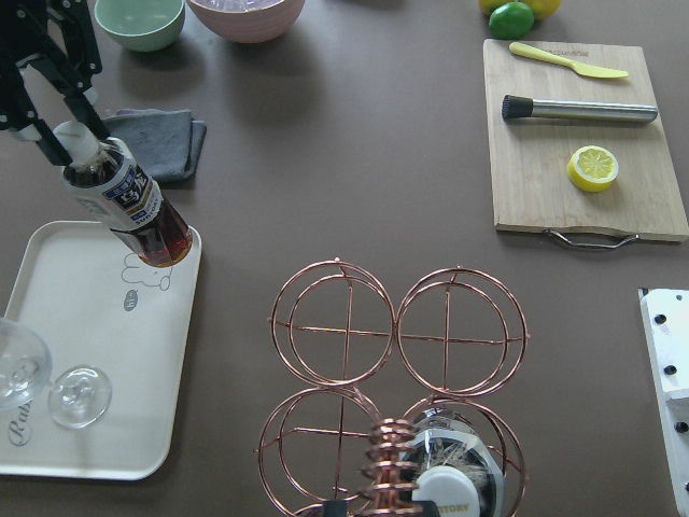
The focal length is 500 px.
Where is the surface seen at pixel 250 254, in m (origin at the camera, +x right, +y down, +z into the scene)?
(-0.119, -0.009, 0.632)

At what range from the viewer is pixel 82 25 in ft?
1.24

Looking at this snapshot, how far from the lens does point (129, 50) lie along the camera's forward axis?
0.78m

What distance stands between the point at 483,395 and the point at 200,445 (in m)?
0.31

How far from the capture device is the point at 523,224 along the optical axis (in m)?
0.63

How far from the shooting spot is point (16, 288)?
0.61 metres

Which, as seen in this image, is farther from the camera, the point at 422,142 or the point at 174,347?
the point at 422,142

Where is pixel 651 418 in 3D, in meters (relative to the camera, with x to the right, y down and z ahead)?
(0.334, 0.171, 0.542)

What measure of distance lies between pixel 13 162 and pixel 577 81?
815 mm

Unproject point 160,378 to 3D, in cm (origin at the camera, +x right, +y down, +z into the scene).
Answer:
(-20.7, 13.2, 56.4)

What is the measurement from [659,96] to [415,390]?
22.68 inches

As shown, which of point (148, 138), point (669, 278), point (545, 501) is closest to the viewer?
point (545, 501)

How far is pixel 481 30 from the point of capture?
0.80 meters

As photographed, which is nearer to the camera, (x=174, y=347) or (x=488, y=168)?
(x=174, y=347)

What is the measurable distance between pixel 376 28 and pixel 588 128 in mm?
360

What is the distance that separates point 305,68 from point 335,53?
55 mm

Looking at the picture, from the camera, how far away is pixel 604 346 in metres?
0.58

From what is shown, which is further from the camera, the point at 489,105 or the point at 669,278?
the point at 489,105

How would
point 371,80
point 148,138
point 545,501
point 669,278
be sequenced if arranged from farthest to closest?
point 371,80 > point 148,138 > point 669,278 > point 545,501

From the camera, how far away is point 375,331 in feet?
1.93

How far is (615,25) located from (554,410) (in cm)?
63.4

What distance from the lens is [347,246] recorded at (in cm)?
63.6

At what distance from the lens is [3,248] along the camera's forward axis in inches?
25.12
